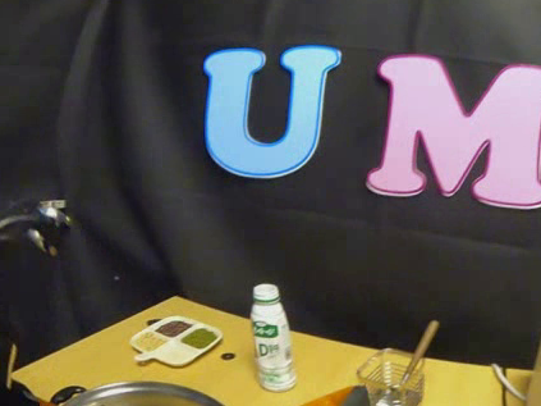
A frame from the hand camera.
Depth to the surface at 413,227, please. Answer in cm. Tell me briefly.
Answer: The surface at 413,227 sits 83.2 cm from the camera.
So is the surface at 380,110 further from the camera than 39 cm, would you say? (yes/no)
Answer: yes
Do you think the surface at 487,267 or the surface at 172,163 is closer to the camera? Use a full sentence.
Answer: For the surface at 487,267 versus the surface at 172,163, closer to the camera is the surface at 487,267.
